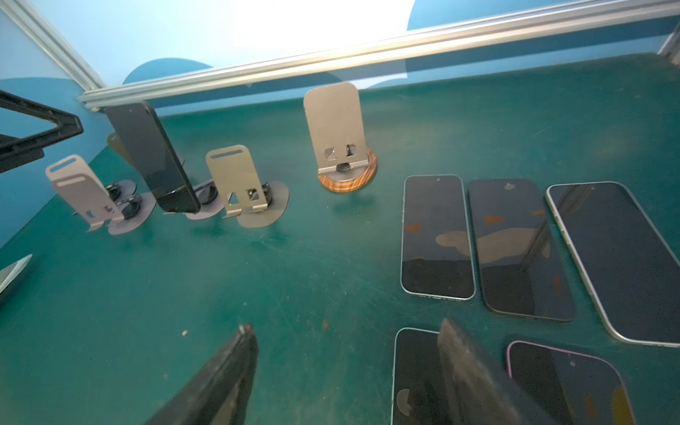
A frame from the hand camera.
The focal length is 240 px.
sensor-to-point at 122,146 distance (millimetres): 405
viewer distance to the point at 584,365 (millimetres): 193
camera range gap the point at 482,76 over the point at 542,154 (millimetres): 120
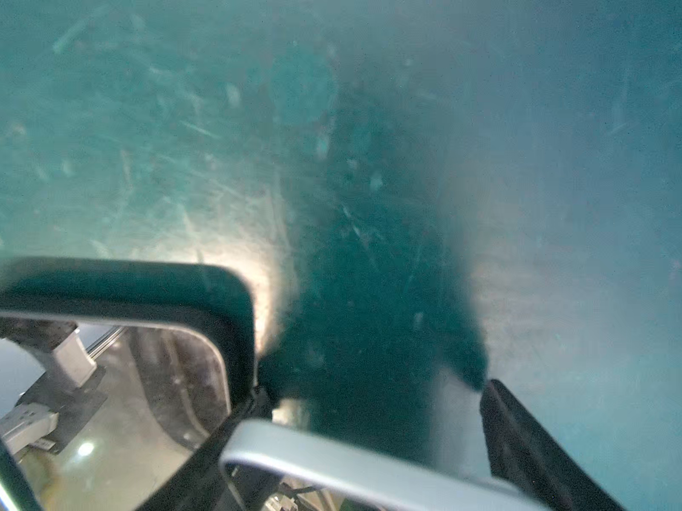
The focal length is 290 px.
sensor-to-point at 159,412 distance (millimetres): 94
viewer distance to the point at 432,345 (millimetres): 91
